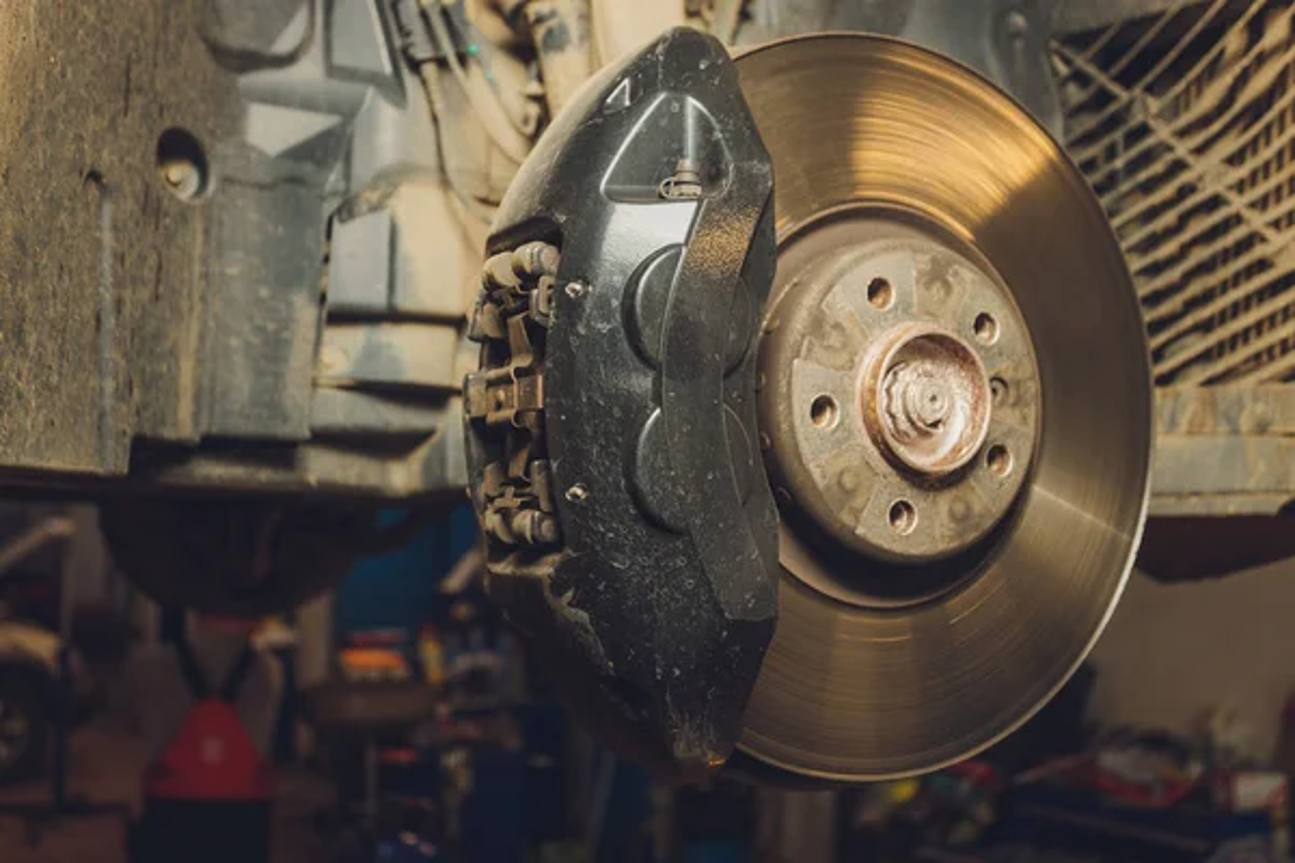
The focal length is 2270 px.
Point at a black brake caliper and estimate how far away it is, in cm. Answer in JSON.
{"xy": [635, 406], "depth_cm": 100.3}
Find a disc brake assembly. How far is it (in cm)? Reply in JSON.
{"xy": [803, 408], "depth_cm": 108.7}
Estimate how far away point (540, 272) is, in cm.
103.1
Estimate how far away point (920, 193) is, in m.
1.17
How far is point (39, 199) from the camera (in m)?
1.07
